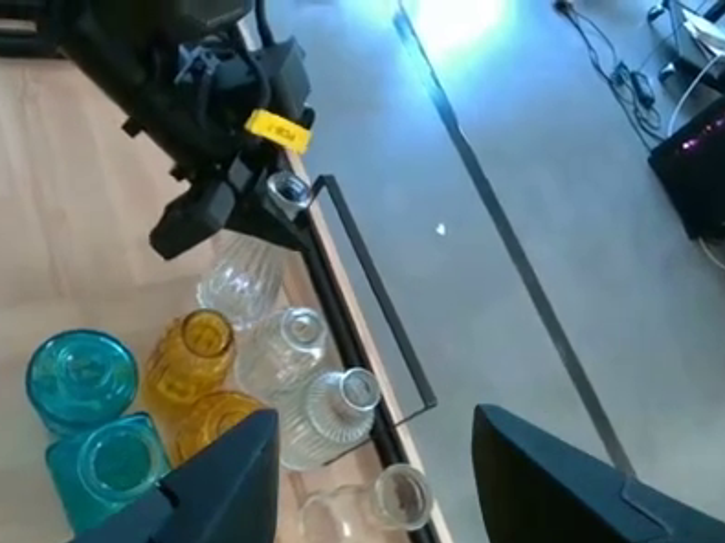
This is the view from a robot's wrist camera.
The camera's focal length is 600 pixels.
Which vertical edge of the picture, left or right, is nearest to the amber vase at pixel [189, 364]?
left

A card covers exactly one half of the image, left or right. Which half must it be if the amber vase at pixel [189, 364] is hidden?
left

